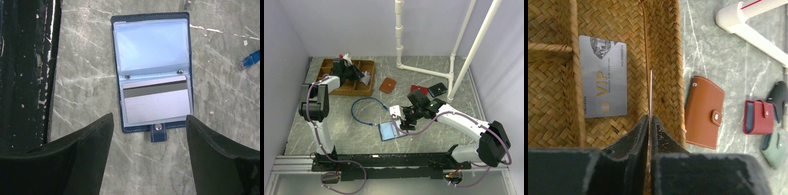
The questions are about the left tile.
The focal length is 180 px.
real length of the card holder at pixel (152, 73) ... 0.172 metres.
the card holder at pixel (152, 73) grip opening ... 0.103 metres.
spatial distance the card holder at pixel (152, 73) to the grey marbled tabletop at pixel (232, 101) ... 0.126 metres.
